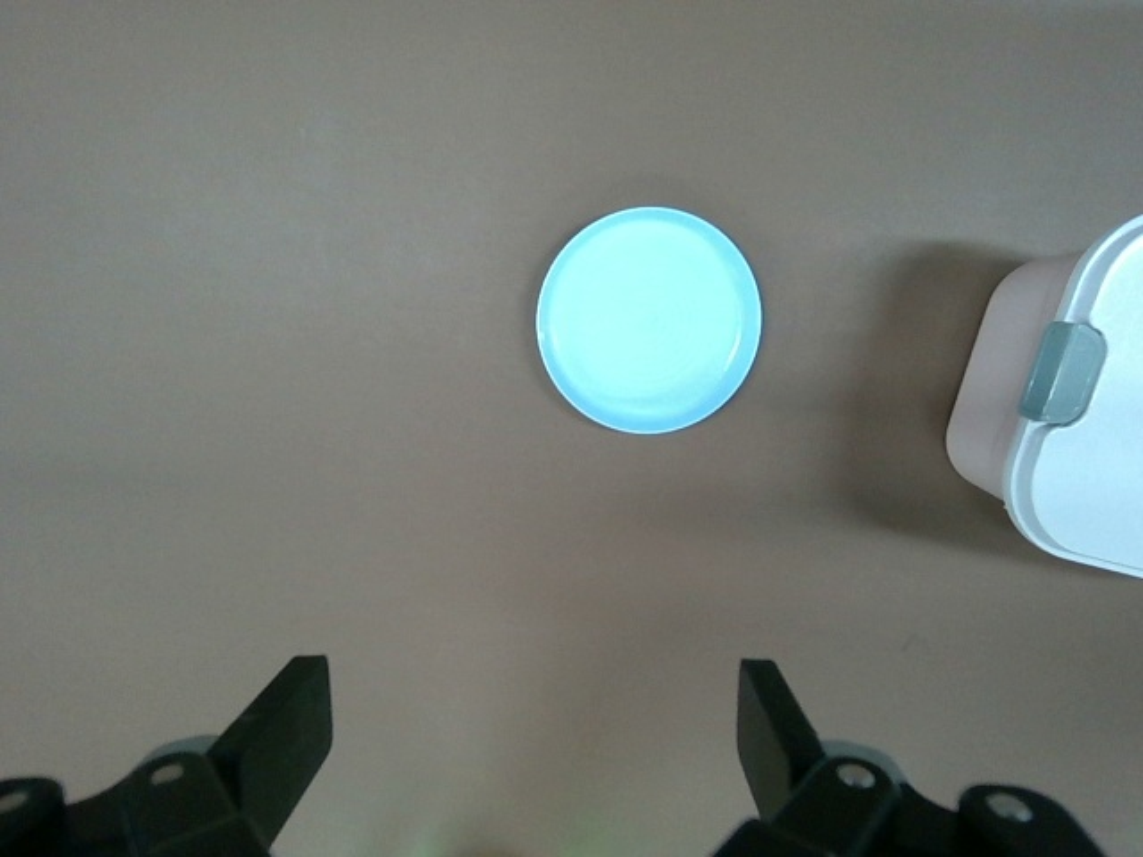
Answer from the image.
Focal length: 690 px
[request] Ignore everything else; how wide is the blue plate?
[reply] About 0.187m, judging by the image.
